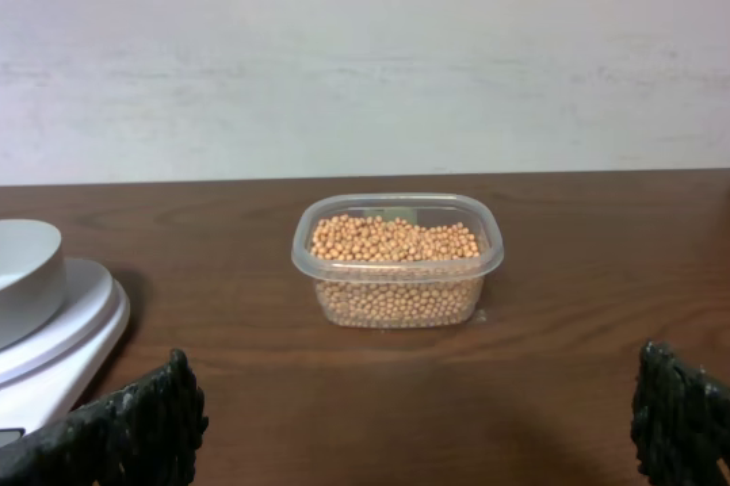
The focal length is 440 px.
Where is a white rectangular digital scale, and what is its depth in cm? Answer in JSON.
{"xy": [38, 372], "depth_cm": 28.0}
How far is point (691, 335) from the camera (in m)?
0.348
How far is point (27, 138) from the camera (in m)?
0.553
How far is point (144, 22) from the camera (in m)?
0.502
